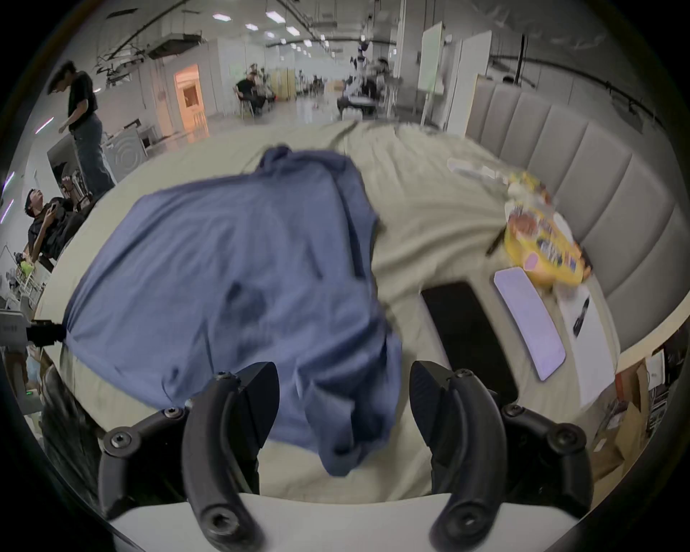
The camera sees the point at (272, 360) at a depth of 0.163 m.
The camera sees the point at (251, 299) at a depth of 0.205 m.
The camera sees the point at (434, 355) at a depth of 0.181 m.
